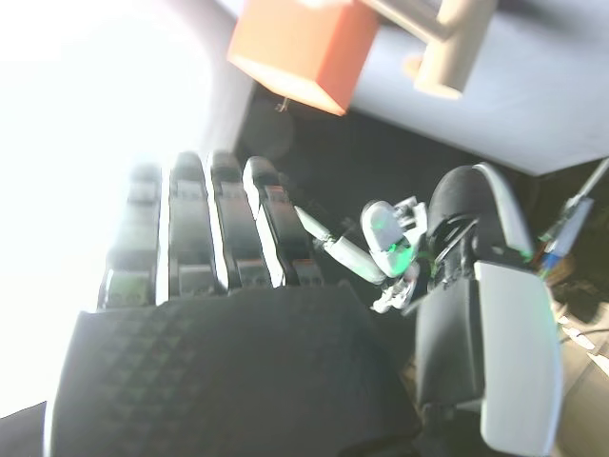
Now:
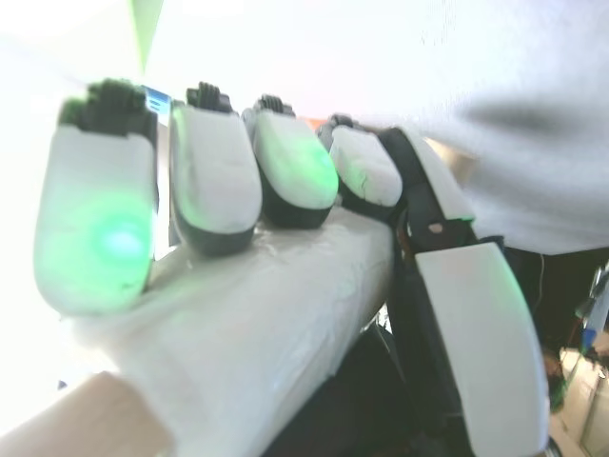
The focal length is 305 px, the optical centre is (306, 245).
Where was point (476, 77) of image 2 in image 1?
out of view
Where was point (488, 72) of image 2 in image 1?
out of view
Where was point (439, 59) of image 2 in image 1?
out of view
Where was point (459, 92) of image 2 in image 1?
out of view
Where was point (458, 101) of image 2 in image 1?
out of view
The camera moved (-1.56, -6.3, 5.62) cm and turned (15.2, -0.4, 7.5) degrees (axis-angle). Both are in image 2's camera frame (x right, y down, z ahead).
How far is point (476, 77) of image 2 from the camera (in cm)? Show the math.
In image 1: out of view, so can't triangulate
Estimated depth ≈ 14.9 cm
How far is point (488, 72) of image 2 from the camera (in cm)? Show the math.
In image 1: out of view, so can't triangulate
Estimated depth ≈ 14.3 cm
